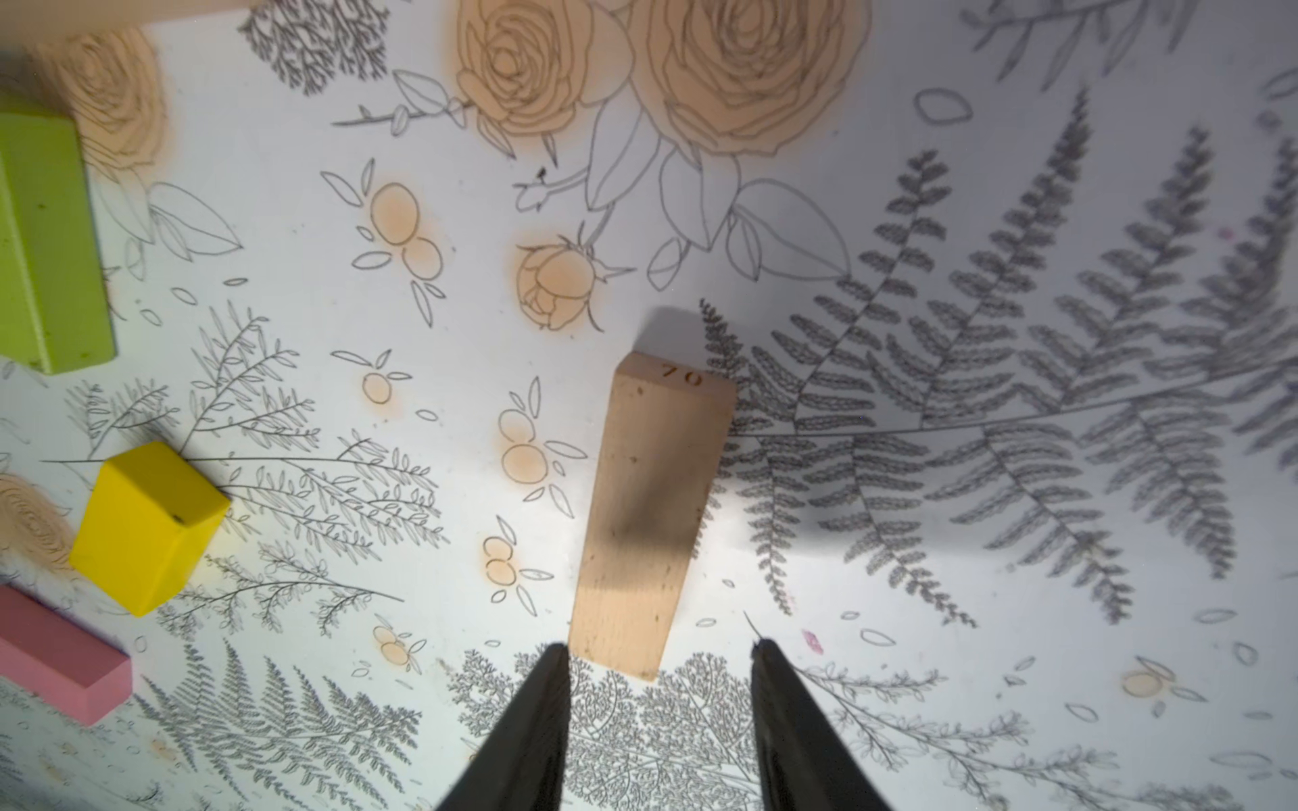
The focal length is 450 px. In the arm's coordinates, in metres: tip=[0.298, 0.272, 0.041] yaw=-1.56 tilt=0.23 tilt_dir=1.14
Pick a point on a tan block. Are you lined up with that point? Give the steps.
Tan block: pixel (653, 512)
Going straight down, the gripper lands at: (671, 610)
Gap right in the picture ≈ -0.005 m
Gap up in the picture ≈ 0.025 m
Picture right, in the arm's axes = (cos(yaw), sin(yaw)) = (cos(-1.56), sin(-1.56)) = (0.011, -1.000)
Picture up, in the arm's axes = (-sin(yaw), cos(yaw)) = (1.000, 0.011)
Move = gap right * picture right + gap up * picture up = -0.005 * (0.011, -1.000) + 0.025 * (1.000, 0.011) = (0.025, 0.005) m
Goal = tip + move = (0.298, 0.272) + (0.025, 0.005) = (0.323, 0.277) m
Distance to move = sqrt(0.025^2 + 0.005^2) = 0.025 m
Lined up (within 0.02 m)? 0.025 >= 0.02, so no
